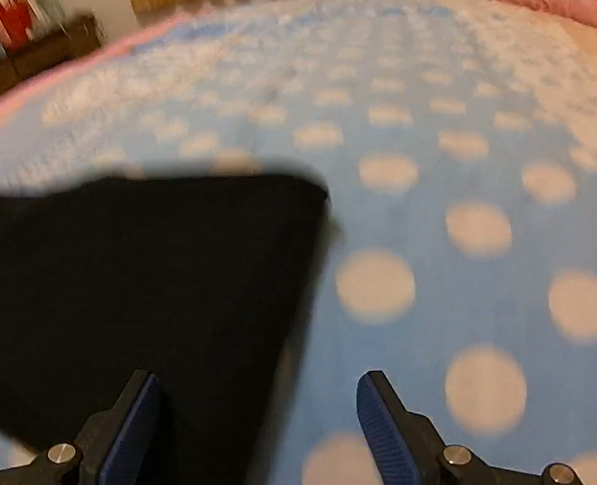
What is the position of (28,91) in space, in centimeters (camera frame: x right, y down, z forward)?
(-54.7, -33.4, 61.2)

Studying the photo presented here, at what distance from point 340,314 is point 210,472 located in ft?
0.244

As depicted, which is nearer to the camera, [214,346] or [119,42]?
[214,346]

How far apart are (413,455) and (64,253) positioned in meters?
0.172

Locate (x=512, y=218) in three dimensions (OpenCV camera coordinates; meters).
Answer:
(0.100, -0.013, 0.160)

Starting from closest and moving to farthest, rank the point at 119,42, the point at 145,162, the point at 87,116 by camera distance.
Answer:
the point at 145,162 < the point at 87,116 < the point at 119,42

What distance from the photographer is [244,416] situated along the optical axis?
0.361 ft

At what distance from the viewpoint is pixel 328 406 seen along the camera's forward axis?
0.400 ft

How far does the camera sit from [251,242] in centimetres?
14.5

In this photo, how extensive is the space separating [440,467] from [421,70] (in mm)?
344

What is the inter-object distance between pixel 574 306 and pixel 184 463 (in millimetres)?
154

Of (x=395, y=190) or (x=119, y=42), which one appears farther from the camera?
(x=119, y=42)

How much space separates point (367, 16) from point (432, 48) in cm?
28.8

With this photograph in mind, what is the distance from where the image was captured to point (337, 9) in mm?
751

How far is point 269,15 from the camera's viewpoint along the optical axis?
0.798m

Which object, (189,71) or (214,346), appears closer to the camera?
(214,346)

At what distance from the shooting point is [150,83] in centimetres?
45.8

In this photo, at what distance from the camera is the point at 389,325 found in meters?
0.137

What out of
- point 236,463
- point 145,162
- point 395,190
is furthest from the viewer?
point 145,162

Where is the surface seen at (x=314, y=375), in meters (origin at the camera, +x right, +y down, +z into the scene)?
(0.006, 0.047, 0.130)

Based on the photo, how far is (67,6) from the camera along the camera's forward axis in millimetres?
2017

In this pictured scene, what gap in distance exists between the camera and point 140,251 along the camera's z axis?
5.98 inches
